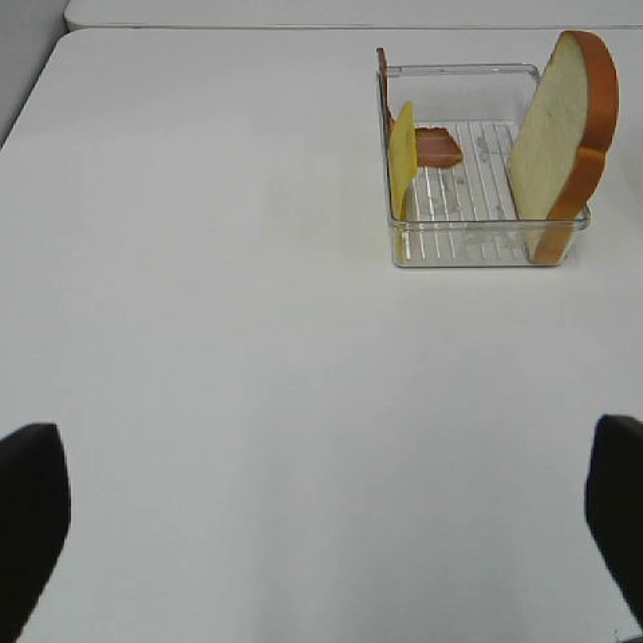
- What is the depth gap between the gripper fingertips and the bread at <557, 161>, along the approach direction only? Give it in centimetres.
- The bread at <557, 161> is 33.5 cm ahead.
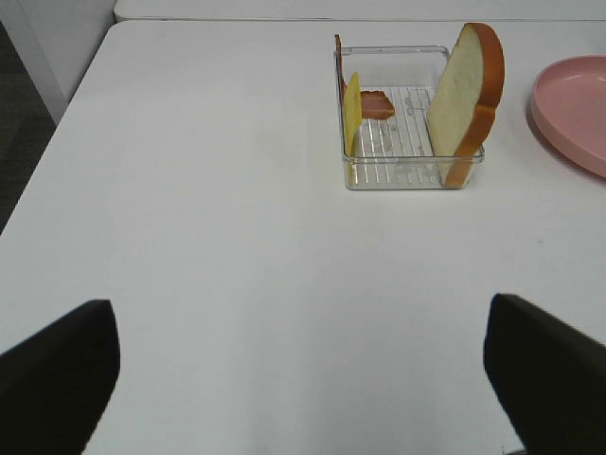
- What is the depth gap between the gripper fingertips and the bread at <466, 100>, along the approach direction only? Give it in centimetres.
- The bread at <466, 100> is 33.2 cm ahead.
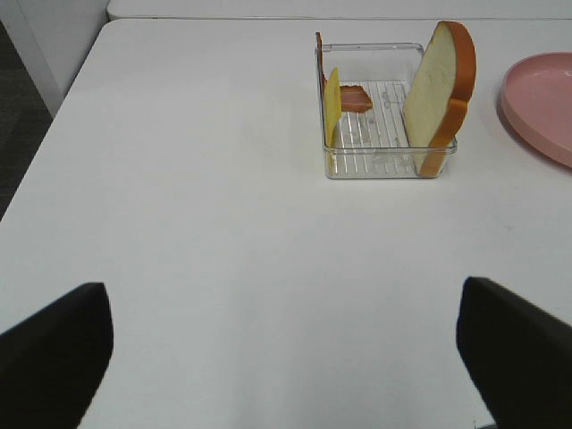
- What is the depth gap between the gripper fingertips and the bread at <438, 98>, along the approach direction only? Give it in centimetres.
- The bread at <438, 98> is 33.5 cm ahead.
